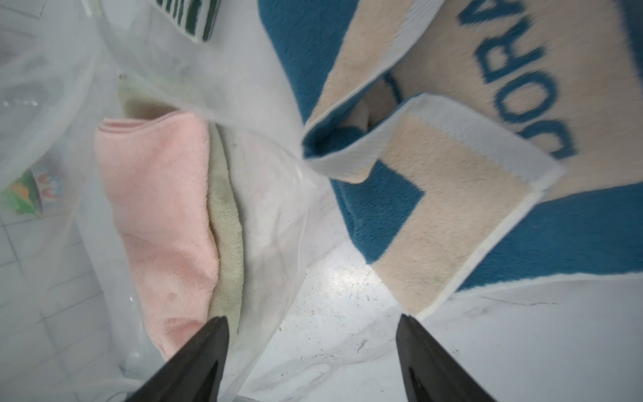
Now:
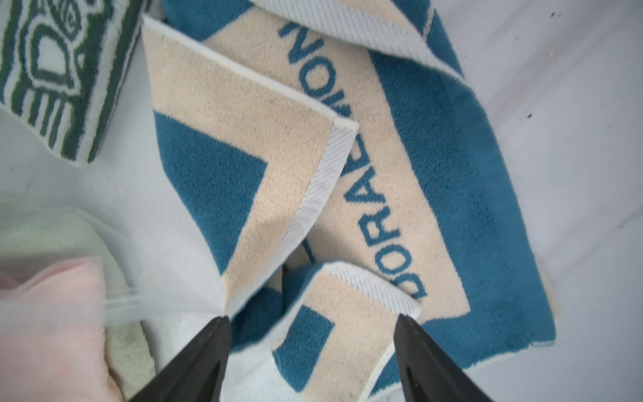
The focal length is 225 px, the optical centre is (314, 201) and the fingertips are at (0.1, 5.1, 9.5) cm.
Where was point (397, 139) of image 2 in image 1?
out of view
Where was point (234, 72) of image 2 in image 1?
out of view
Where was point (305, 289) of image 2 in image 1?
[387, 134]
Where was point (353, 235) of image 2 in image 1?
[465, 71]
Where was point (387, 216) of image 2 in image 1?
[525, 31]
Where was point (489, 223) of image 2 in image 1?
out of view
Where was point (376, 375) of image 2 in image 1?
[475, 260]
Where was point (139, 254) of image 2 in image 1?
[235, 127]
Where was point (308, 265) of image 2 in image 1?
[394, 107]
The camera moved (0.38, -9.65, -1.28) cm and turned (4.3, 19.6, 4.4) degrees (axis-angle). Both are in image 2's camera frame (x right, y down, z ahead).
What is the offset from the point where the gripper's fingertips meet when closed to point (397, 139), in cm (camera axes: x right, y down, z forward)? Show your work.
In image 1: out of view, so can't triangulate
Depth by eye ≈ 16.4 cm
Right of the camera ≈ 6.0 cm
Down from the camera ≈ -4.2 cm
Offset = (right, down, depth) − fingertips = (6.0, -4.2, 16.4) − (0.1, 5.1, 9.5) = (5.9, -9.3, 6.9) cm
If I closed now, would that point be between the fingertips? no
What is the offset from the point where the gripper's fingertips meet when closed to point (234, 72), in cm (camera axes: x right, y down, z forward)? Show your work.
In image 1: out of view, so can't triangulate
Depth by eye ≈ 16.0 cm
Right of the camera ≈ -5.7 cm
Down from the camera ≈ -8.5 cm
Offset = (right, down, depth) − fingertips = (-5.7, -8.5, 16.0) − (0.1, 5.1, 9.5) = (-5.8, -13.6, 6.5) cm
If I closed now, would that point be between the fingertips? no
